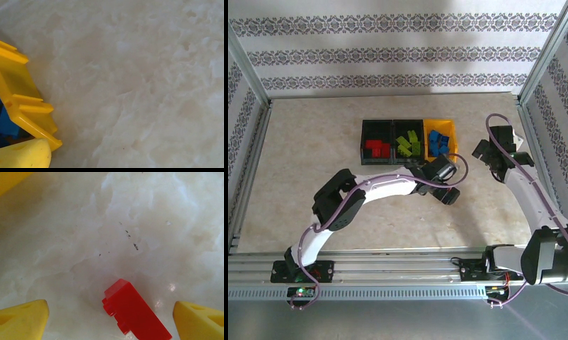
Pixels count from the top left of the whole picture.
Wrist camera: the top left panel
Q: Does reaching the yellow bin @ x=18, y=95 mean moving the hand left or right? Answer in JSON.
A: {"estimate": "left"}
Q: How far is it, along the gripper's heading, from the fingertips to the yellow bin @ x=18, y=95 (centimetres)? Round it. Answer in JSON.
A: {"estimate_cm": 10}
